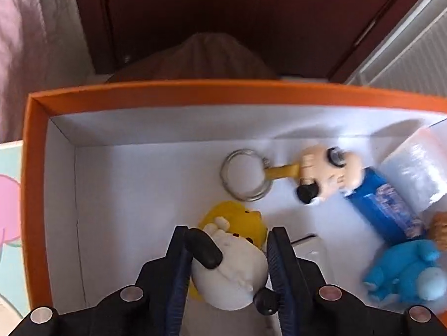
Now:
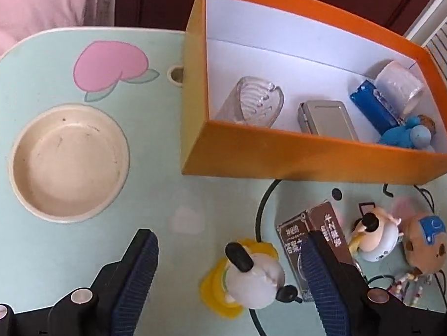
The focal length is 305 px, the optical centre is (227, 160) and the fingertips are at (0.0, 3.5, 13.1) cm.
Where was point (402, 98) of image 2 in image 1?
[421, 198]
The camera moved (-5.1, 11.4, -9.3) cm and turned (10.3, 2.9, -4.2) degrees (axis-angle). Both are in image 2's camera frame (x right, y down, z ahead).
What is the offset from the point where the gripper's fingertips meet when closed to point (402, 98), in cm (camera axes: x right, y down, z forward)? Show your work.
Match in image 1: (421, 198)
Lens distortion: too large to triangulate
Depth ≈ 24.4 cm
Right of the camera ≈ 16.2 cm
Down from the camera ≈ -5.7 cm
Offset = (right, down, depth) - fingertips = (16.2, -5.7, 24.4) - (0.0, 3.5, 13.1) = (16.2, -9.2, 11.3) cm
Between the fingers? no
